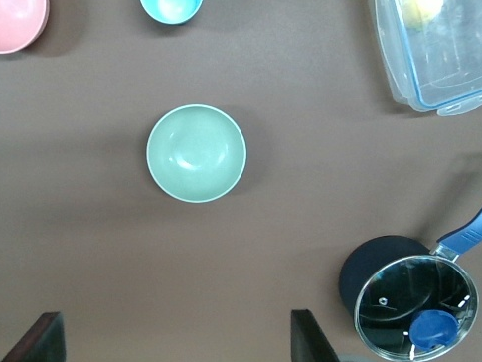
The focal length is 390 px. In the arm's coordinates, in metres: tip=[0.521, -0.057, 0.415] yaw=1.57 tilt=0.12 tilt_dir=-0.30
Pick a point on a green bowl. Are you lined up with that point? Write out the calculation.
Green bowl: pixel (196, 146)
Where the gripper would land: (203, 152)
Offset right in the picture ≈ -0.011 m
Offset up in the picture ≈ 0.008 m
Picture right, in the arm's axes = (cos(yaw), sin(yaw)) = (cos(1.57), sin(1.57)) = (0.001, 1.000)
Picture up, in the arm's axes = (-sin(yaw), cos(yaw)) = (-1.000, 0.001)
Move = offset right × picture right + offset up × picture up = -0.011 × (0.001, 1.000) + 0.008 × (-1.000, 0.001) = (-0.008, -0.011) m
New position = tip + move = (0.521, -0.057) + (-0.008, -0.011) = (0.513, -0.068) m
Length of the move = √((-0.008)² + (-0.011)²) = 0.014 m
Lined up (within 0.02 m)? 0.014 < 0.02, so yes
